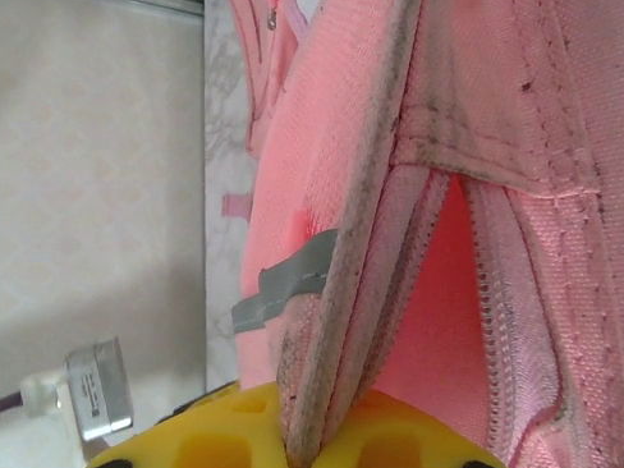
For this image, determine the depth of the spot at pixel (402, 122). Roughly is fine.
3 inches.

Looking at this photo, what's the depth of the spot at pixel (155, 359)? Roughly is fine.
27 inches.

4 inches: is the spot at pixel (117, 381) farther than that from the camera?
Yes.

What depth would a depth sensor at the camera report for the spot at pixel (132, 180)? Roughly is fine.
26 inches.

How far does the camera sit from the spot at pixel (177, 252)? Roughly is fine.
28 inches.

Please tell me the depth of the spot at pixel (393, 219) as seen from the camera. Roughly is fine.
3 inches.

is the camera less than 4.8 inches away from the spot at pixel (118, 460)
Yes.

What's the 3D distance the spot at pixel (393, 219) to the spot at pixel (118, 460)? Roughly is fine.
2 inches.

